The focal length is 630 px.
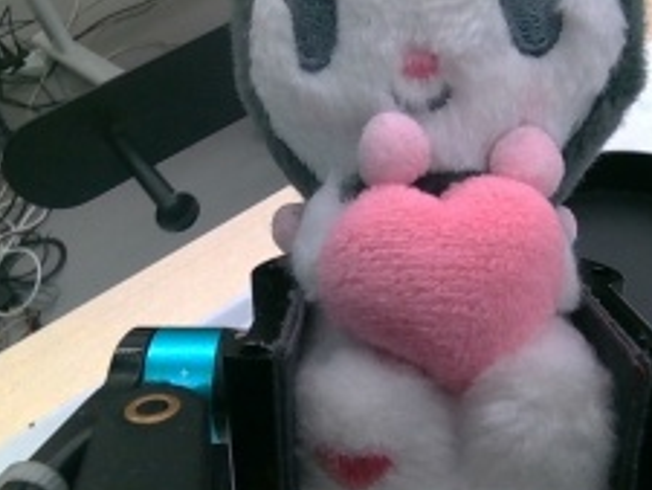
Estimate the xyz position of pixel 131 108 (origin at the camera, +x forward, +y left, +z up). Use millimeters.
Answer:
(152, 45, 32)

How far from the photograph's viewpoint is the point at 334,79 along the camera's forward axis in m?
0.07

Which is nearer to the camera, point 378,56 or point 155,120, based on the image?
point 378,56

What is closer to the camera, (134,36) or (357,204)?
(357,204)

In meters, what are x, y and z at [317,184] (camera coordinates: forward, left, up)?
(0.077, 0.001, 0.007)

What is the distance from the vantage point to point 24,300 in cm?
124.1

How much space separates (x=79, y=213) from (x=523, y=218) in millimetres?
1427

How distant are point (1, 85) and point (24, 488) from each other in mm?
1849

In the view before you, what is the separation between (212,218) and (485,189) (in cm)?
126.2

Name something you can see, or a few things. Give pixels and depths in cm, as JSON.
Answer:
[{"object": "plush toy", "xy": [439, 216], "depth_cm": 6.0}]

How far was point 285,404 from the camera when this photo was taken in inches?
2.84

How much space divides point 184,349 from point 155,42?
70.22 inches

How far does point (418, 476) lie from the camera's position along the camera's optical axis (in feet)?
0.22

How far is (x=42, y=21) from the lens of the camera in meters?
1.58

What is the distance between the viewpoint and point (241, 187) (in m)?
1.34

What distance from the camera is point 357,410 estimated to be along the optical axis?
6.6 centimetres

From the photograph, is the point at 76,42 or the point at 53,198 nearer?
the point at 53,198

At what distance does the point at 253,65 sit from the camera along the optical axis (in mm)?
73
